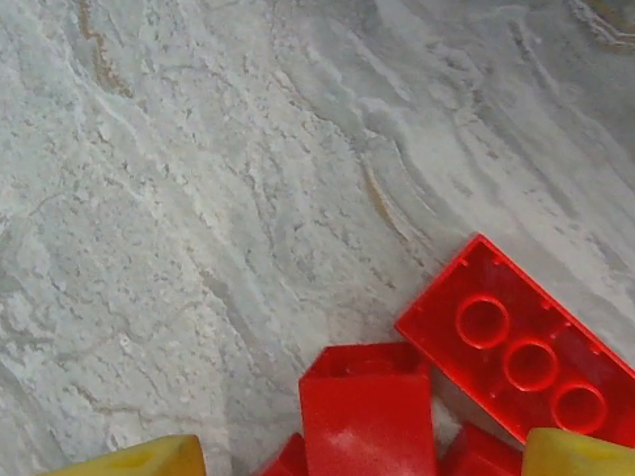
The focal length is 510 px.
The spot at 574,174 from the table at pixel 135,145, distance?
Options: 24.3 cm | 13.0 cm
13.0 cm
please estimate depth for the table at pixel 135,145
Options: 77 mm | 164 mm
164 mm
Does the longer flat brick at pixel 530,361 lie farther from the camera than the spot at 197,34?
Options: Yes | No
No
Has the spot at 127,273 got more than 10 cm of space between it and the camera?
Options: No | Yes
Yes
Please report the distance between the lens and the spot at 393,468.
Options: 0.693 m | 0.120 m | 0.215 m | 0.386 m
0.120 m
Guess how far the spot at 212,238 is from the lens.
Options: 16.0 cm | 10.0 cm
16.0 cm
